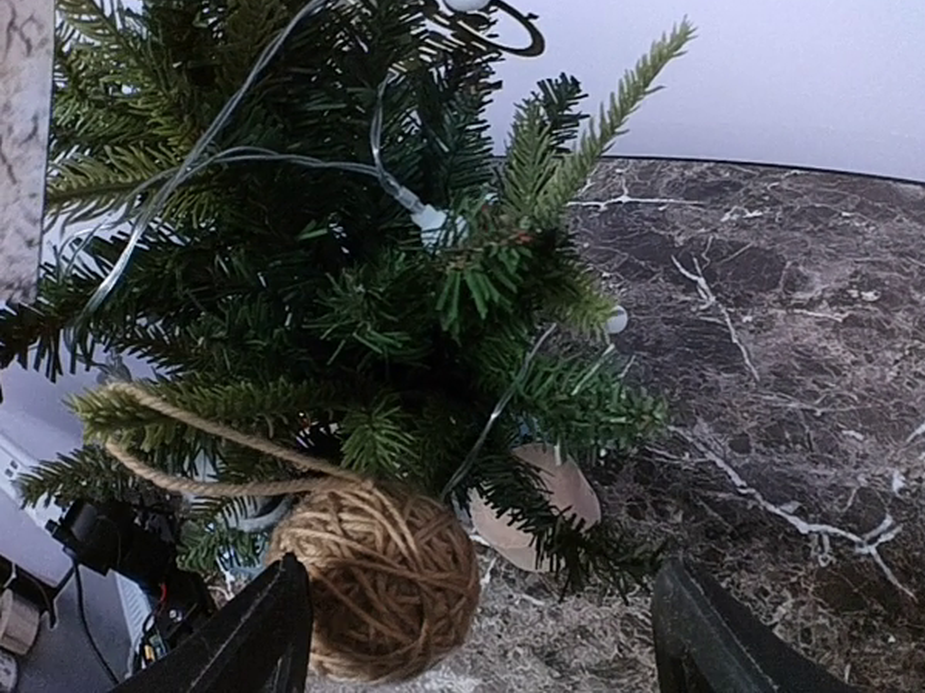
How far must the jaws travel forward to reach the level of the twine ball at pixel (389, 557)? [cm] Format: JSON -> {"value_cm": 0.9}
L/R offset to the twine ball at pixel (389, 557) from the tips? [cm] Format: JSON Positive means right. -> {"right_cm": -1.9}
